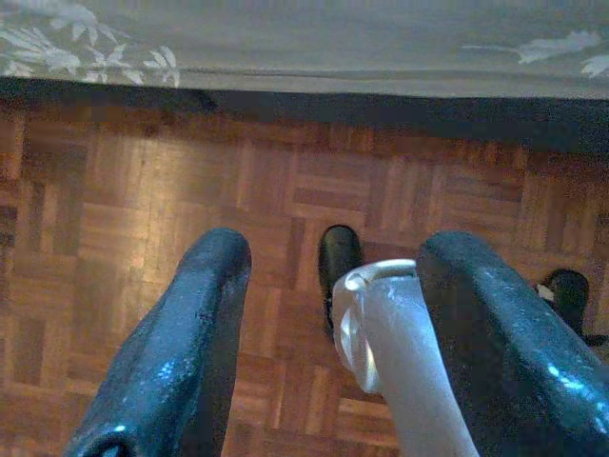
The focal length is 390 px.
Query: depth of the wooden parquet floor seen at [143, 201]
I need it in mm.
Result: about 687mm
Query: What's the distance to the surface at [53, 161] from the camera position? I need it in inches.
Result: about 27in
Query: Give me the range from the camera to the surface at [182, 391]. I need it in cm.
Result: about 6cm
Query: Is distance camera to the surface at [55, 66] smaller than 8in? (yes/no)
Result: no
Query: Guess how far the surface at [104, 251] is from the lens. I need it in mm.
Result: about 698mm
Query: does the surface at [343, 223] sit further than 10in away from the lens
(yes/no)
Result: yes
